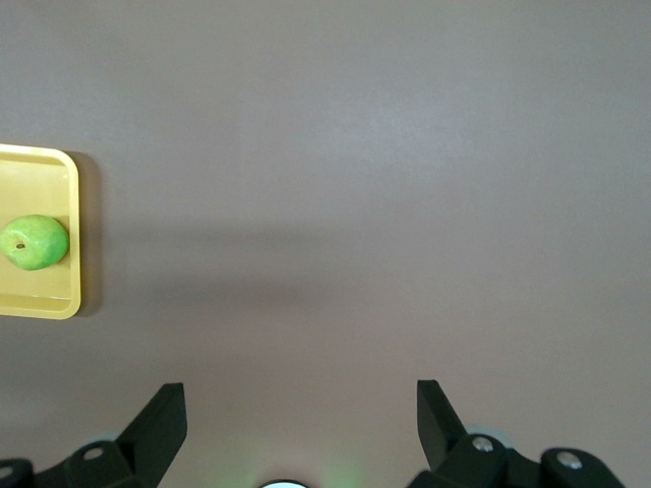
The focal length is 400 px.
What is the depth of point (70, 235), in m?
0.591
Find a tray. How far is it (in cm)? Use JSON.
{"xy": [39, 177], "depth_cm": 60.4}
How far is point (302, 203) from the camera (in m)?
0.608
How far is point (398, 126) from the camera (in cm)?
58.4
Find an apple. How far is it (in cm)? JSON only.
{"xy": [35, 241], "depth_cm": 55.3}
